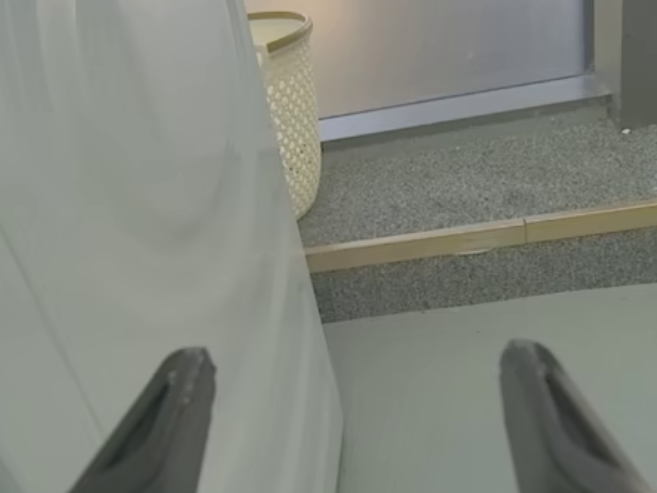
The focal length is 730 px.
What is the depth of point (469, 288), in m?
1.005
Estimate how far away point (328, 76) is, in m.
1.238
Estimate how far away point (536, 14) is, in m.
1.179
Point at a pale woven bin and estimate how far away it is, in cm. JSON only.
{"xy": [284, 30], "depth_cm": 94.3}
